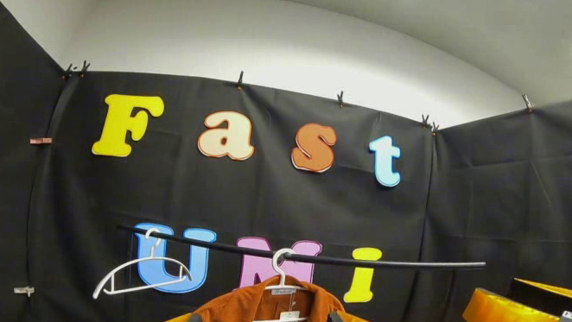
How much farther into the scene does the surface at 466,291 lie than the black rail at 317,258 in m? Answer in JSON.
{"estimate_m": 0.344}
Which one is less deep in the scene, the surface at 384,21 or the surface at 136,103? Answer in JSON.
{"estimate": "surface at 136,103"}
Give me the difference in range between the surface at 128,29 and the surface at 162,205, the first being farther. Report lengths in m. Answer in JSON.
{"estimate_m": 0.546}
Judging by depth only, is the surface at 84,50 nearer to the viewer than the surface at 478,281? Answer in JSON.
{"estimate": false}
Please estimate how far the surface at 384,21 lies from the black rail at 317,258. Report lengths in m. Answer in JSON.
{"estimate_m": 2.196}
